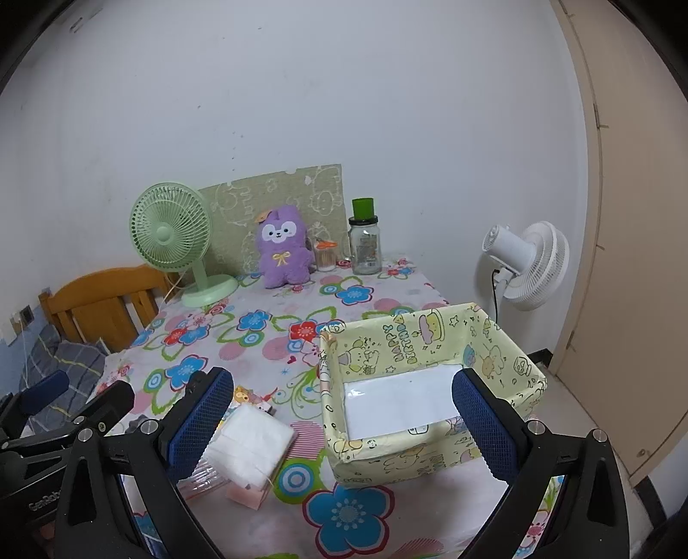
**Question:** How far off is pixel [462, 425] from whoever took this picture?
A) 0.03 meters
B) 0.16 meters
C) 0.02 meters
D) 0.07 meters
**Answer:** B)

**Question:** How far off is pixel [265, 452] from whoever took this picture?
A) 0.22 meters
B) 0.13 meters
**Answer:** A)

**Question:** How far off is pixel [363, 451] from whoever took this picture?
A) 0.25 meters
B) 0.10 meters
C) 0.16 meters
D) 0.41 meters
**Answer:** C)

